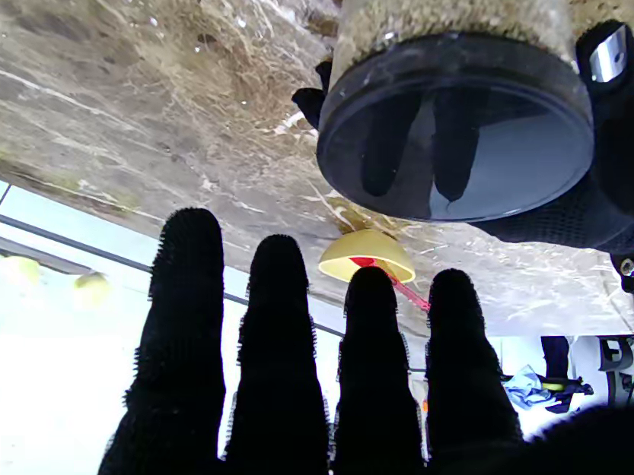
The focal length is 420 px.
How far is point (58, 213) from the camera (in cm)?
49.9
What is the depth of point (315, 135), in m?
0.29
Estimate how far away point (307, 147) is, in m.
0.30
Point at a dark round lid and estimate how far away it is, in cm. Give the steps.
Location: (456, 128)
Edge pixels: (320, 124), (592, 130)
Size in the image = sqrt((592 - 320)^2 + (130 - 124)^2) = 272 px
Real size ≈ 7.7 cm
Depth = focal length * real size / size in the image = 420 * 7.7 / 272 = 11.9 cm
